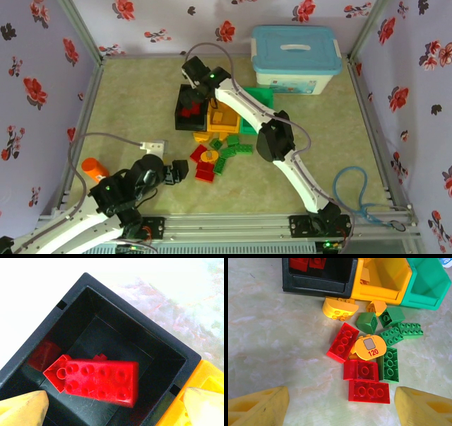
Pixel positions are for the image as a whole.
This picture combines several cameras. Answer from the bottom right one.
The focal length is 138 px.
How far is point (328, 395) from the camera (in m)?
0.211
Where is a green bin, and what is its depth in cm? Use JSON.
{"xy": [424, 282], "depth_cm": 37.1}
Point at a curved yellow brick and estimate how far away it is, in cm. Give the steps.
Position in the image: (339, 308)
Endpoints: (322, 307), (356, 310)
Apparent span = √((356 − 322)² + (310 − 307)²) = 34 px
Actual span ≈ 6.4 cm
Depth = focal length × actual span ÷ apparent span = 138 × 6.4 ÷ 34 = 26.0 cm
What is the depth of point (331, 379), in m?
0.222
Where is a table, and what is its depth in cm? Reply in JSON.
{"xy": [270, 335], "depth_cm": 21.6}
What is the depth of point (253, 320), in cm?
21.6
